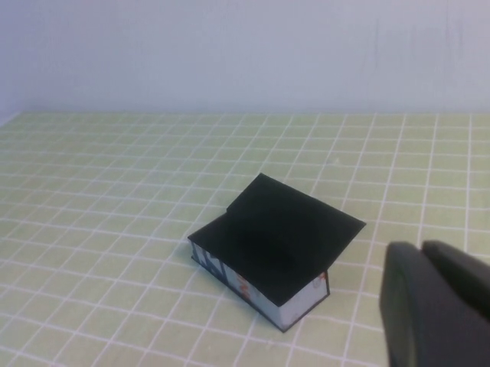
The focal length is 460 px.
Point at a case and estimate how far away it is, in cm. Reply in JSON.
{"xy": [276, 243], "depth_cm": 50.1}
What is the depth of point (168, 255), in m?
0.584
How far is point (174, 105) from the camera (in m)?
0.968
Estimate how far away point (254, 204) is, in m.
0.560
